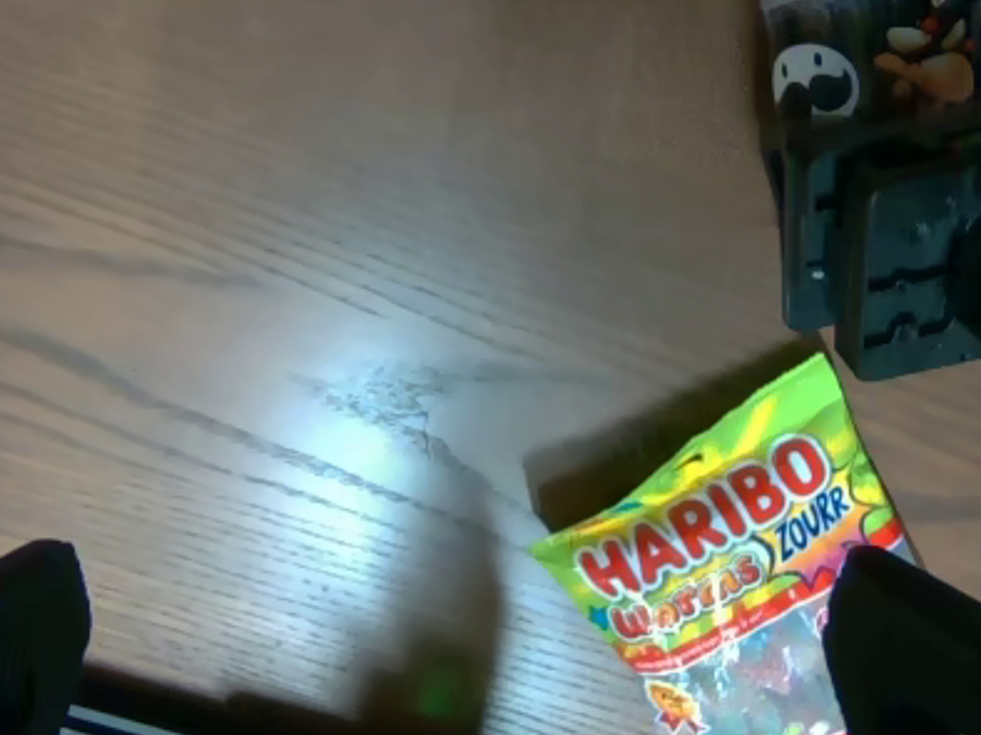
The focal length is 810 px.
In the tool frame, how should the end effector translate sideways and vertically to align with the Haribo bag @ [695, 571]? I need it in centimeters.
You'd move 10.0 cm right and 16.9 cm down.
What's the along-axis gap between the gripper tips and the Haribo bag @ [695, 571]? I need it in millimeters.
About 173 mm, forward only.
